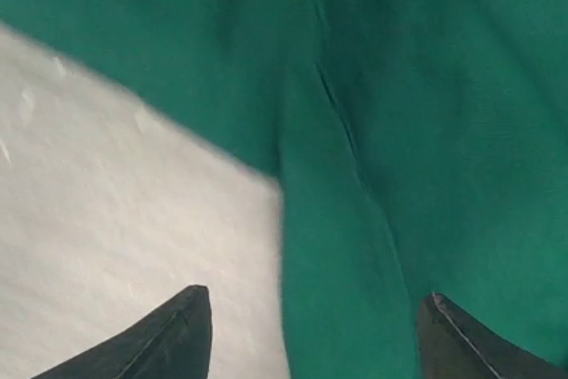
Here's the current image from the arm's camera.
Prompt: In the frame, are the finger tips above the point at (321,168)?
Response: No

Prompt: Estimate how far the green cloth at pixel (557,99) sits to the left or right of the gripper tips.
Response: Right 12.6 cm

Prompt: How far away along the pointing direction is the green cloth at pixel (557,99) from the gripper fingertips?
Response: Around 16.6 cm

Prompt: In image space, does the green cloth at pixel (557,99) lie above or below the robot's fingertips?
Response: Above

